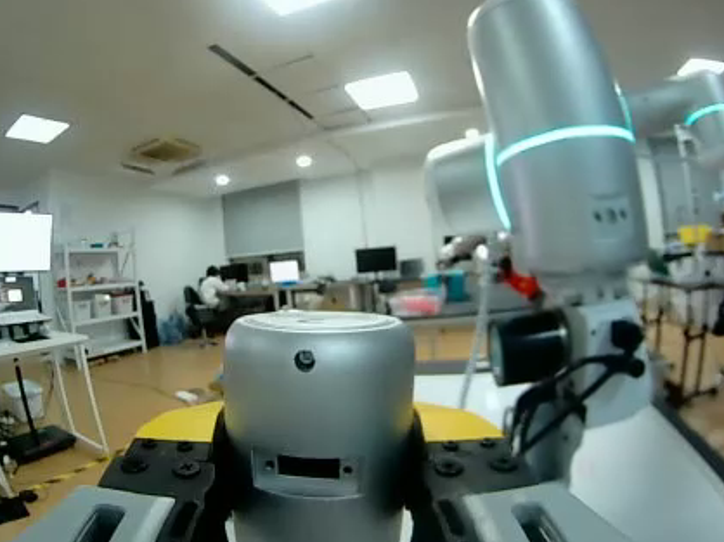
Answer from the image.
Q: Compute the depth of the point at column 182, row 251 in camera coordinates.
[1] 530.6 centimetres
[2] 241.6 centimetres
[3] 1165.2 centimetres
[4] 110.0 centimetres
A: 1
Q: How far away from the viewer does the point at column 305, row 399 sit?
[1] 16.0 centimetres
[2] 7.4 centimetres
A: 2
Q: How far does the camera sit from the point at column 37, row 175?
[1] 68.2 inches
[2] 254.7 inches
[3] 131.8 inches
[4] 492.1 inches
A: 3
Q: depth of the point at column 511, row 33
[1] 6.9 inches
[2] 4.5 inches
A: 1
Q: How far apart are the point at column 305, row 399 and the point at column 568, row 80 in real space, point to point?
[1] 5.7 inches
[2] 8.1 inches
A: 2
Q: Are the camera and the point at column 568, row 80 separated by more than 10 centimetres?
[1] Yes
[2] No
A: 1
